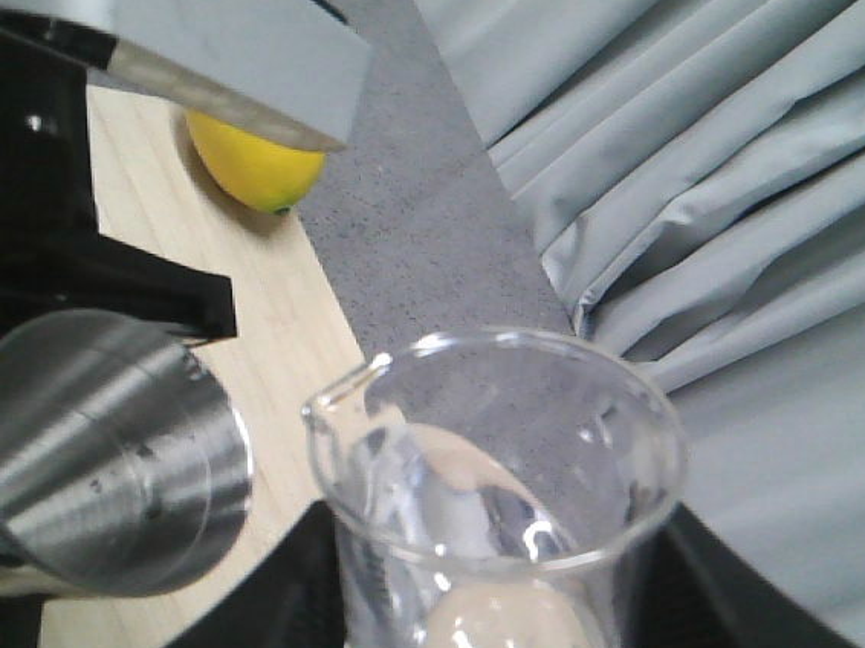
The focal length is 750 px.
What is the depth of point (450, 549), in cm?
12.6
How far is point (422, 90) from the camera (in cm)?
68.3
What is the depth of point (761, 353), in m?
0.656
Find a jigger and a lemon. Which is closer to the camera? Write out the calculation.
Jigger: pixel (115, 456), depth ≈ 13.3 cm
Lemon: pixel (262, 164), depth ≈ 35.3 cm
Depths: 13.3 < 35.3
Closer to the camera: jigger
